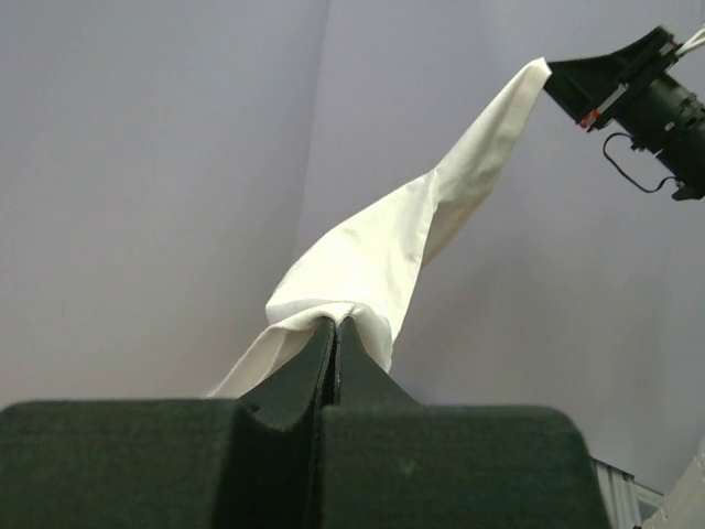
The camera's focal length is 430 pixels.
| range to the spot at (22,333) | 0.48 metres |
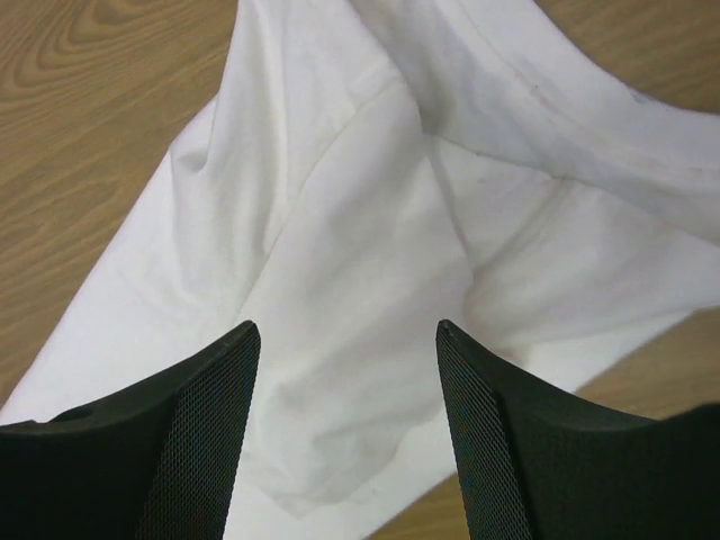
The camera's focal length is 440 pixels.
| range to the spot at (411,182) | 0.21 metres |
